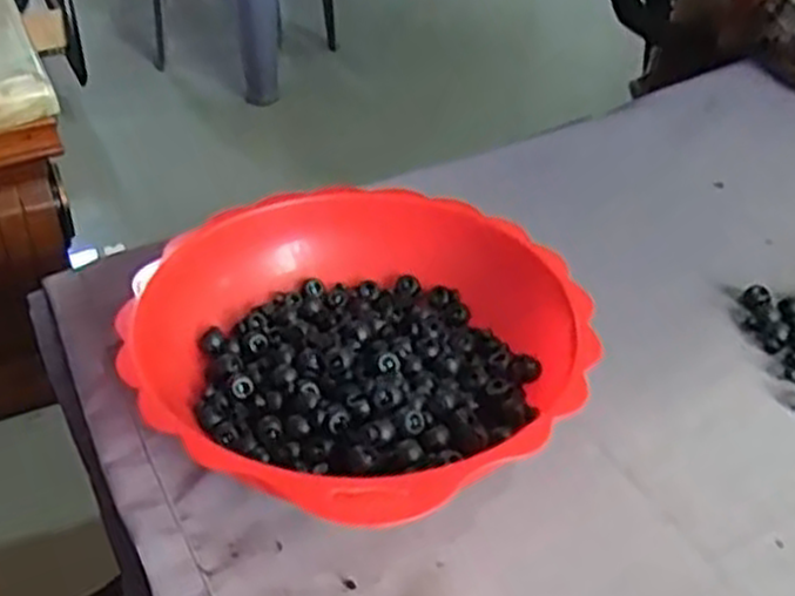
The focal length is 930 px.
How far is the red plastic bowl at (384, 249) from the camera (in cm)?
50.6
